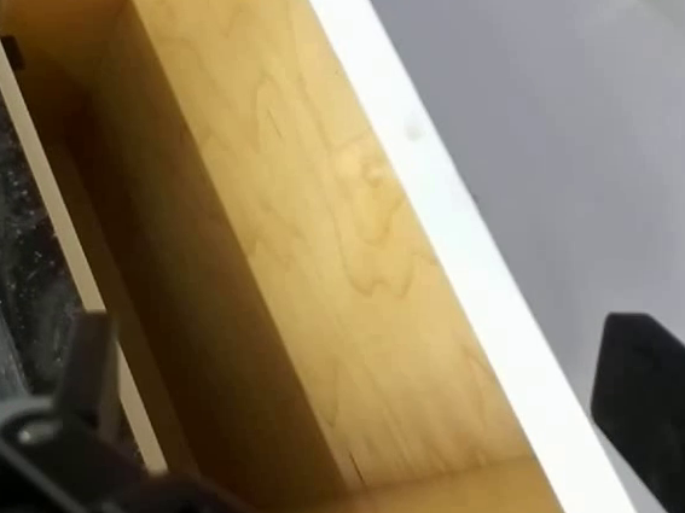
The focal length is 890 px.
Q: What is the depth value of point (319, 101)?
A: roughly 0.42m
Q: What is the depth value of point (163, 98)?
A: roughly 0.55m
Q: What is the depth value of point (575, 272)?
A: roughly 0.21m
Q: What is the depth value of point (109, 52)?
A: roughly 0.60m
Q: What is the depth value of point (437, 139)?
A: roughly 0.20m
Q: What is the depth value of point (123, 295)?
A: roughly 0.70m
Q: Quick check: how far is point (109, 52) from point (123, 295)?
A: roughly 0.20m
